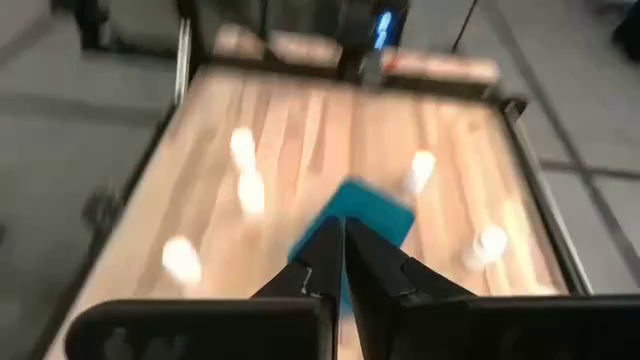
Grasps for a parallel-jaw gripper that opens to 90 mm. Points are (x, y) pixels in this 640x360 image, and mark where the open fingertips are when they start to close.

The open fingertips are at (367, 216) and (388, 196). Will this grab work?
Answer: Yes

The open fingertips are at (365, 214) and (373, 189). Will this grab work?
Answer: Yes

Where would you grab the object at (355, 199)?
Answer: [[389, 232], [413, 235]]

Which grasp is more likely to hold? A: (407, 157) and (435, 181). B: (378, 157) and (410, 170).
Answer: A

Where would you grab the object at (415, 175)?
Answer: [[403, 163], [435, 177]]

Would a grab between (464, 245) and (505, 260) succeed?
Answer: Yes

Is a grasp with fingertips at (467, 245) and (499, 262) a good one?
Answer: Yes

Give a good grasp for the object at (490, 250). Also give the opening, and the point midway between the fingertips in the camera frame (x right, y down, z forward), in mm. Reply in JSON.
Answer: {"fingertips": [[470, 234], [500, 264]], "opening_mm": 63, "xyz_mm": [273, 113, 532]}

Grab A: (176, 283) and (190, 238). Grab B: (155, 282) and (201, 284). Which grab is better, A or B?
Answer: A

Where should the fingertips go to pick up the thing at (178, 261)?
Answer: [[160, 259], [205, 259]]

